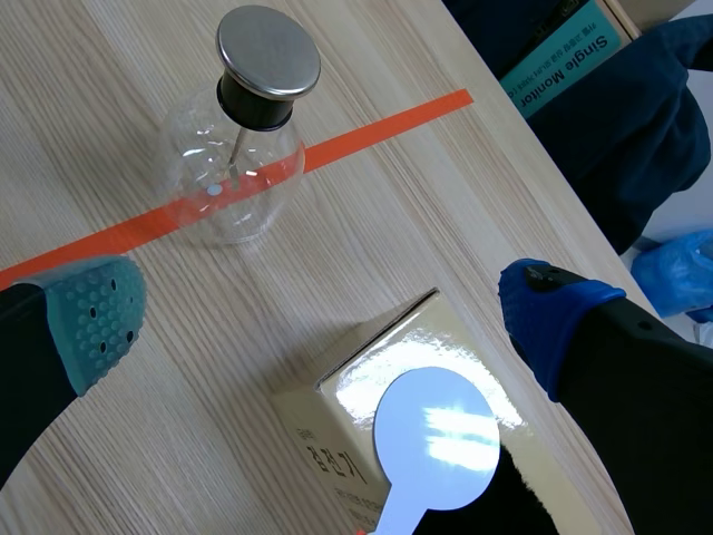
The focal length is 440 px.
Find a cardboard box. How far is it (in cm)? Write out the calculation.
Pixel: (587, 32)
Edges: (546, 27), (583, 77)
Apparent size = √((583 − 546)² + (77 − 27)²) = 62 px
Physical size ≈ 7.6 cm
Distance = focal length × physical size ÷ apparent size = 440 × 7.6 ÷ 62 = 53.9 cm
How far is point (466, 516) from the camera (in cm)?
22.1
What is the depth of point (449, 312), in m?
0.262
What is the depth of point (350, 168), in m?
0.394
